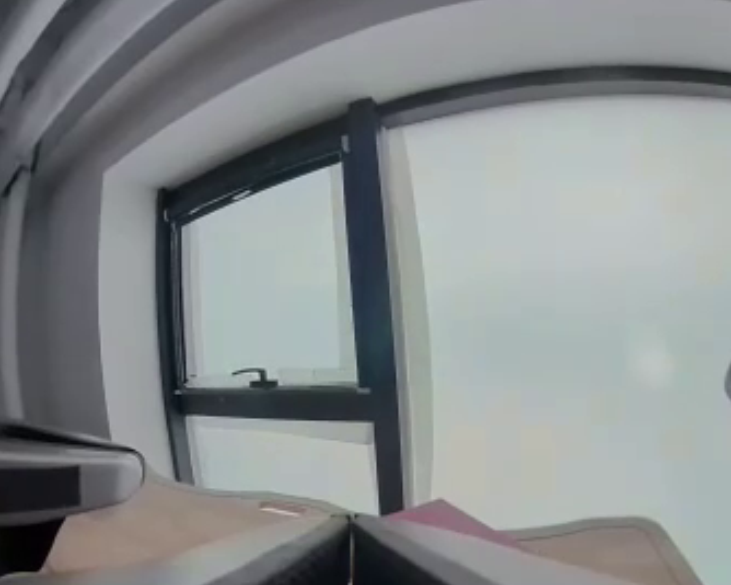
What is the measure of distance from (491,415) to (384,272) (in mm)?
487

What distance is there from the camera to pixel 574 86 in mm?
806

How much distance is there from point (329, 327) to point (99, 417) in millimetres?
899

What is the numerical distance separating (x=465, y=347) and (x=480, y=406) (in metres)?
0.170

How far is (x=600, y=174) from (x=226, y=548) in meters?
1.085

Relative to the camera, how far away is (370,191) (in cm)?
92.5

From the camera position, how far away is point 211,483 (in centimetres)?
112.5

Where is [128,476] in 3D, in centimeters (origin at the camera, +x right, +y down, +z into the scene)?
(-11.7, 8.6, 12.3)

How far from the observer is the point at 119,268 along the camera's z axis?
3.482 feet

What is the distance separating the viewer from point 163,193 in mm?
1274

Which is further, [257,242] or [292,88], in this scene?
[257,242]

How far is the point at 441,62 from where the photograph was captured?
2.696ft

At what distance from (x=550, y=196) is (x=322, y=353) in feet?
2.668

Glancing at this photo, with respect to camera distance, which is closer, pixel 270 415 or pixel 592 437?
pixel 592 437

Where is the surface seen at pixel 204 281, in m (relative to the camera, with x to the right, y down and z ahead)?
(-0.634, -0.058, 1.236)

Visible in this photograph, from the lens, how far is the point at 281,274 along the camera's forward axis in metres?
1.110

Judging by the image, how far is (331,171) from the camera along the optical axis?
3.506ft

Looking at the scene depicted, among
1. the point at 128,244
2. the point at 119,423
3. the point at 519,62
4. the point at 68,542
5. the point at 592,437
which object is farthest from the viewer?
the point at 128,244

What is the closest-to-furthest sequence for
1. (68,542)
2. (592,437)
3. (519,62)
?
(68,542)
(592,437)
(519,62)

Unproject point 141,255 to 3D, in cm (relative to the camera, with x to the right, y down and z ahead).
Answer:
(-87.5, -17.4, 115.9)

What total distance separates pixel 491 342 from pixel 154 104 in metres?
1.326

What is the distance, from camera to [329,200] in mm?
1065
